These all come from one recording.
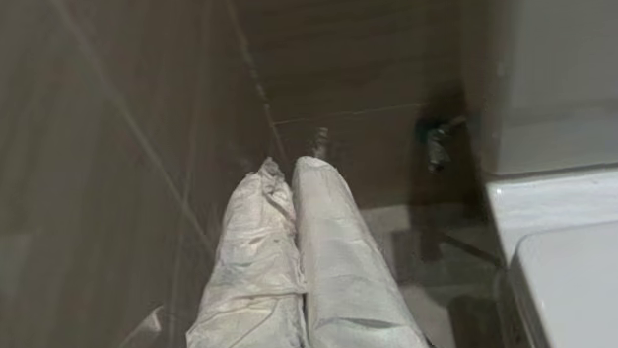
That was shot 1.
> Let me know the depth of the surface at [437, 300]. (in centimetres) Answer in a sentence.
I'd estimate 111 centimetres.
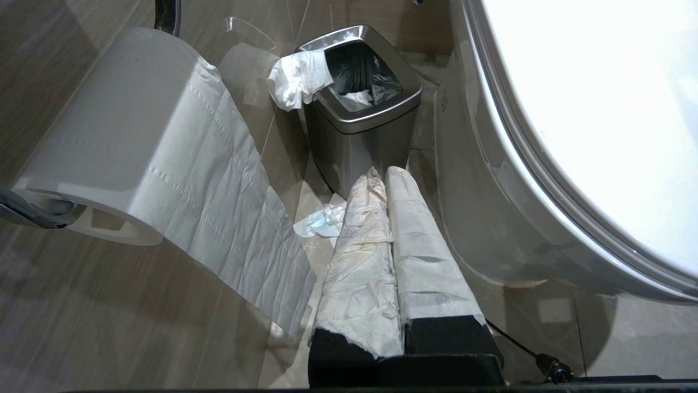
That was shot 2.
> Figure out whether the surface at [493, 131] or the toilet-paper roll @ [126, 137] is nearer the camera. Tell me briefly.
The toilet-paper roll @ [126, 137], it seems.
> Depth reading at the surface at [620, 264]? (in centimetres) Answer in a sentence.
The camera is 33 centimetres from the surface at [620, 264].
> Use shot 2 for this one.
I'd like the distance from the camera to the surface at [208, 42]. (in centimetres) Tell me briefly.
Roughly 37 centimetres.
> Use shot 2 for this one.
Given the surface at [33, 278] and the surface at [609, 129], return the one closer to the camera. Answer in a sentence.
The closer one is the surface at [33, 278].
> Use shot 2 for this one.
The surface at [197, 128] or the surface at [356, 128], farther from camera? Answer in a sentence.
It's the surface at [356, 128].
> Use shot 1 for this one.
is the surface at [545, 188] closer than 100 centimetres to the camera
Yep.
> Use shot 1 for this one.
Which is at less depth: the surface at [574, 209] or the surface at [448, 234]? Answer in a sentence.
The surface at [574, 209] is the nearer one.
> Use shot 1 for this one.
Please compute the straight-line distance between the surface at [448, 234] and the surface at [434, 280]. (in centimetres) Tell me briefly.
Roughly 10 centimetres in a straight line.
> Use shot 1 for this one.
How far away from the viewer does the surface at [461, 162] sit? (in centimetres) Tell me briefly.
Approximately 106 centimetres.
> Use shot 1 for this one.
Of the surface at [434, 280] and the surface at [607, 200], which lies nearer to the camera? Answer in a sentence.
The surface at [607, 200] is closer to the camera.
